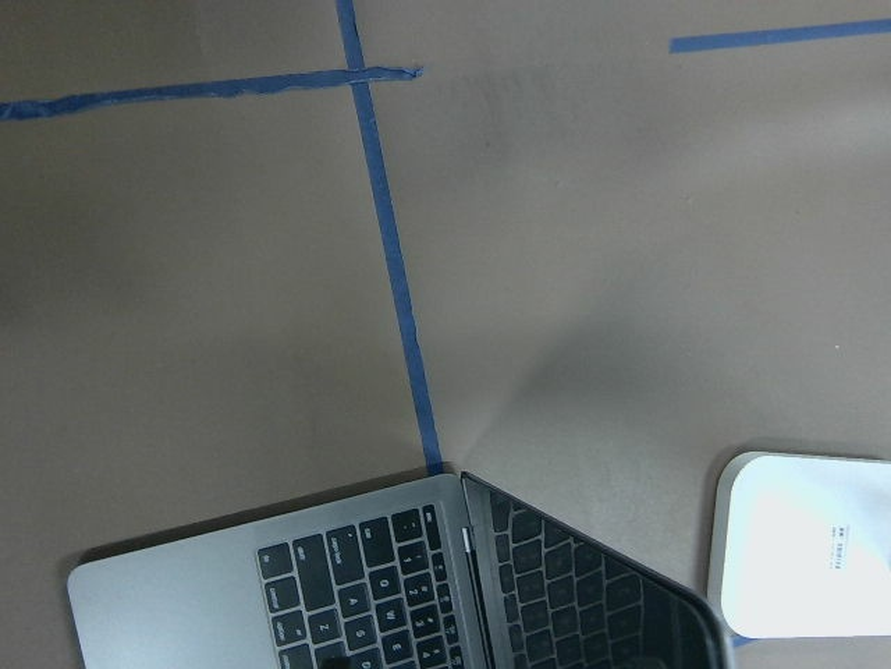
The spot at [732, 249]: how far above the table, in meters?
About 0.000 m
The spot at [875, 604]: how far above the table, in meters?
About 0.015 m
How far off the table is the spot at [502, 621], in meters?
About 0.035 m
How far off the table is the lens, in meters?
About 0.372 m
